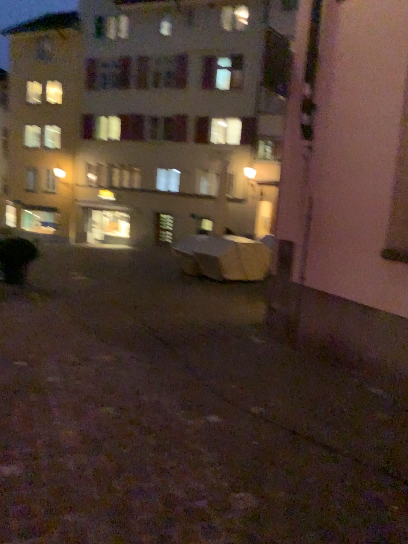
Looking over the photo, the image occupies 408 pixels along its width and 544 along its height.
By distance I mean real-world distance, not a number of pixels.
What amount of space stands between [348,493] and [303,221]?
2739 millimetres

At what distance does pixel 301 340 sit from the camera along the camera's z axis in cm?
428

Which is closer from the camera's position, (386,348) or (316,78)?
(386,348)

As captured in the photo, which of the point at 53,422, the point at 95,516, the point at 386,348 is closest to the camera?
the point at 95,516

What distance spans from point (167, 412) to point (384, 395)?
5.27ft

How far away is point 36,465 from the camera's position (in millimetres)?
2252

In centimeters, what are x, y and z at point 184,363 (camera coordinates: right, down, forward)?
(-16, 86, 399)

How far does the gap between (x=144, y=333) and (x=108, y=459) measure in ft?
7.92

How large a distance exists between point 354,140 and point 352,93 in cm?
41

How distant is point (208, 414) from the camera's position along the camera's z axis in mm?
2947

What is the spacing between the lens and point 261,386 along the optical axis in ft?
11.4

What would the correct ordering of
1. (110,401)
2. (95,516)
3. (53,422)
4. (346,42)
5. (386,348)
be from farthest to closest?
(346,42) → (386,348) → (110,401) → (53,422) → (95,516)

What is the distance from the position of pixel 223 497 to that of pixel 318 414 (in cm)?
114

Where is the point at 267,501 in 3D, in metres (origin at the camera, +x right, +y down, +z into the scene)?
(0.29, 1.07, 2.05)

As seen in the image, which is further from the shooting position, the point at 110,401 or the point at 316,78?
the point at 316,78

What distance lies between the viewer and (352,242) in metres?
3.79

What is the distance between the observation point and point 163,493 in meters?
2.07

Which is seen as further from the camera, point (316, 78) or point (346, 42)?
point (316, 78)

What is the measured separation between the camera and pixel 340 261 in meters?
3.95

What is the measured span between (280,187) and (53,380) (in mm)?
2695

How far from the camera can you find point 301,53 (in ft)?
13.6

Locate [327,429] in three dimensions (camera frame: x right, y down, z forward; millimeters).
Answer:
(761, 1002, 2766)

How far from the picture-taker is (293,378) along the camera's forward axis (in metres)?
3.65
